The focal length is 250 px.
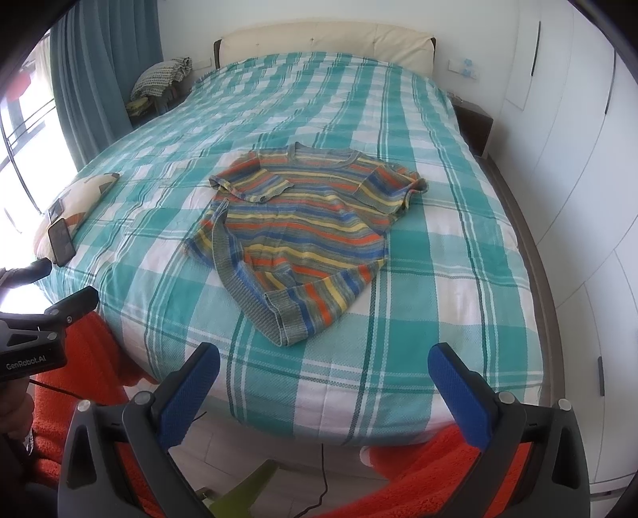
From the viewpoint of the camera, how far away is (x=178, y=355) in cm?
31.1

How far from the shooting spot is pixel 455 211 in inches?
16.99

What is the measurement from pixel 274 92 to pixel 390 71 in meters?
0.738

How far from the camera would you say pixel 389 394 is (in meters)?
0.269

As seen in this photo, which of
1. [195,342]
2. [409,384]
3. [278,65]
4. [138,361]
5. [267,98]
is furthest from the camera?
[278,65]

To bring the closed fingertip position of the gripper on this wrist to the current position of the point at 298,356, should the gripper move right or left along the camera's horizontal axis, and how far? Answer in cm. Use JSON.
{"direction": "left", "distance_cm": 2.8}

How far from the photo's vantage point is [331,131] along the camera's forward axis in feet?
2.111

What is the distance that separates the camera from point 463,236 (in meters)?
0.395

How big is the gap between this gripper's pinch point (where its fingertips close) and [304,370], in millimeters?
182

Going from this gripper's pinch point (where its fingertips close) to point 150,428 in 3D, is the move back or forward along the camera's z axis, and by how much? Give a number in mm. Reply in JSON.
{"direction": "back", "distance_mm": 79}

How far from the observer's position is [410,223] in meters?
0.420

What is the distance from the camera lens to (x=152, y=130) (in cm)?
94.5

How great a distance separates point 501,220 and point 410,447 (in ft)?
1.562

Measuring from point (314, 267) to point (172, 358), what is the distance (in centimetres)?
26.6

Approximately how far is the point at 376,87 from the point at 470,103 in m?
0.918

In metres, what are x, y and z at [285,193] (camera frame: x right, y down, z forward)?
(-0.072, -0.160, 0.480)

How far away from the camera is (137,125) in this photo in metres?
1.494

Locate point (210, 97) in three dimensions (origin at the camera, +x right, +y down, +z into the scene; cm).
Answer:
(-75.1, -119.5, 123.8)

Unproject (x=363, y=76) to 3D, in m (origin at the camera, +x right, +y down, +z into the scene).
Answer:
(0.249, -1.156, 1.092)

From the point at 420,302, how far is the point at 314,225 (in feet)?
0.705

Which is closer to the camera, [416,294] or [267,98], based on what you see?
[416,294]

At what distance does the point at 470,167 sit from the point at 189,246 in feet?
2.318

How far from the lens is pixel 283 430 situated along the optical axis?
296mm

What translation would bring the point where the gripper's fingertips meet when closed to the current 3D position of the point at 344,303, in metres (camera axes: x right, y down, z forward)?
(0.031, 0.005, 0.193)

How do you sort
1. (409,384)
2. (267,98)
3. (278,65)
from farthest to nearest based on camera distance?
1. (278,65)
2. (267,98)
3. (409,384)

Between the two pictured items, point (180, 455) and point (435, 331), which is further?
point (180, 455)

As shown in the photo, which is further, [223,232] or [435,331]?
[223,232]
